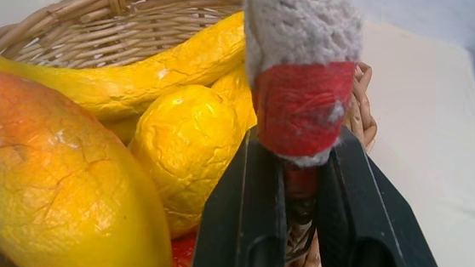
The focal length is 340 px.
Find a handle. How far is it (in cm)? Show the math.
Location: (300, 25)
Endpoints: (245, 32), (360, 32)
Span in pixels = 360 - 245 = 115 px
Actual span ≈ 2.1 cm
Distance = focal length × actual span / span in pixels = 340 × 2.1 / 115 = 6.2 cm
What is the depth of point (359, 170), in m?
0.067
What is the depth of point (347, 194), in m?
0.062
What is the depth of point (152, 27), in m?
0.249
